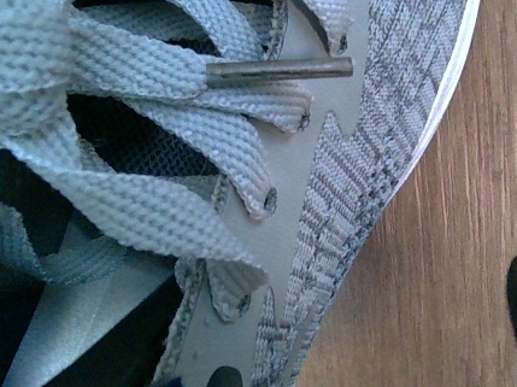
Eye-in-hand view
Q: How much lateral travel brings the tool tip in line with the sneaker near 183,122? Reply in plain English.
A: Something like 1.0 in to the left.
Q: Per the end effector's camera, does it need to go up or down to point at the sneaker near 183,122? Reply in plain English.
A: Looks like up.
Q: Tell me the distance between the camera and the sneaker near 183,122. Reply in plain English.
A: Around 2.6 in.
